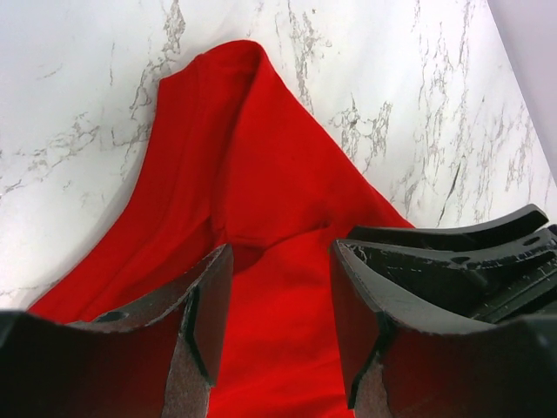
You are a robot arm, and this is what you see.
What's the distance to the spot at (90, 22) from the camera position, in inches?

6.4 inches

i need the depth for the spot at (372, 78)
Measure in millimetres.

293 millimetres

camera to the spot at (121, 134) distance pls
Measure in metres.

0.177 metres

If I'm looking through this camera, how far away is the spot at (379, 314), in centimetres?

7.6 centimetres

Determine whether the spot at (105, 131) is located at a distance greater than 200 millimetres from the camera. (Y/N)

N

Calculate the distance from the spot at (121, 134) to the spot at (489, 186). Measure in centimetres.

47.0 centimetres

